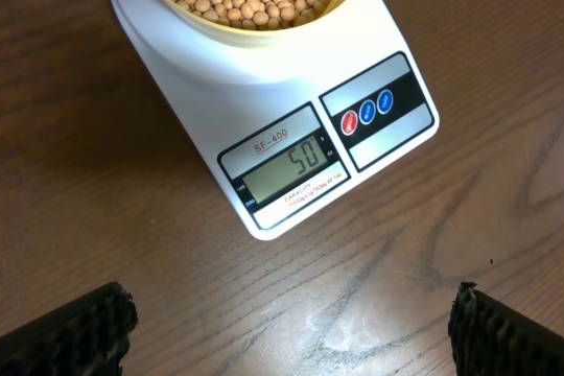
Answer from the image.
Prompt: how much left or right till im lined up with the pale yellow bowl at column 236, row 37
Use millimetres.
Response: For the pale yellow bowl at column 236, row 37: 27 millimetres left.

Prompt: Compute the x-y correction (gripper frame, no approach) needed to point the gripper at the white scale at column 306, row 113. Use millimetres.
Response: The sideways and vertical offset from the gripper's axis to the white scale at column 306, row 113 is 7 millimetres right and 22 millimetres up.

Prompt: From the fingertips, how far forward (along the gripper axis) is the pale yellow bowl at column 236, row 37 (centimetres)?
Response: The pale yellow bowl at column 236, row 37 is 10.1 centimetres ahead.

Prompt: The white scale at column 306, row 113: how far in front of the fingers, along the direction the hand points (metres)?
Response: That'd be 0.138 metres.

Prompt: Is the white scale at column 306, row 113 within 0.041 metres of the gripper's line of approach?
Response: Yes

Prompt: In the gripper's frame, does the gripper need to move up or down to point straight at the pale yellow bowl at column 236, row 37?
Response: For pointing at the pale yellow bowl at column 236, row 37, the required vertical shift in the gripper's own frame is up.

